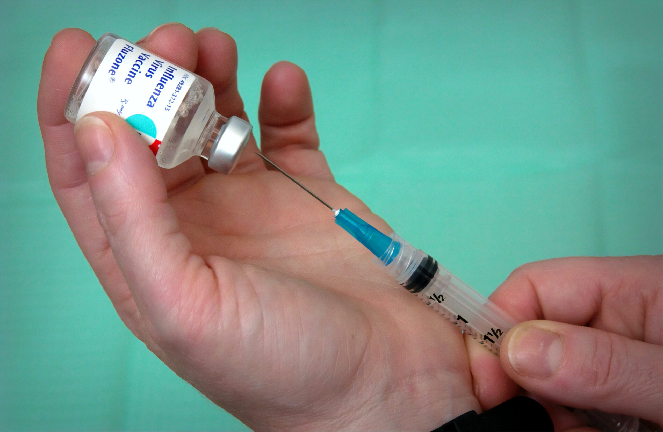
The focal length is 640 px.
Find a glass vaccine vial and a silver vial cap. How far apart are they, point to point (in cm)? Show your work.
Glass vaccine vial: at (157, 105), depth ≈ 14.7 cm
Silver vial cap: at (229, 145), depth ≈ 15.8 cm
Offset in the image plane ≈ 1.7 cm
Depth offset = 15.8 - 14.7 = 1.1 cm
Distance = sqrt(offset in the image plane^2 + depth offset^2) = sqrt(1.7^2 + 1.1^2) = 2.0 cm
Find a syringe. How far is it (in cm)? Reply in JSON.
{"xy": [425, 278], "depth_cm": 17.1}
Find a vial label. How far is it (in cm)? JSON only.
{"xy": [137, 89], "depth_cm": 14.7}
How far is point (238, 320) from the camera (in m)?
0.144
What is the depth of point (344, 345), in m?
0.159
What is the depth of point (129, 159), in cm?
13.9
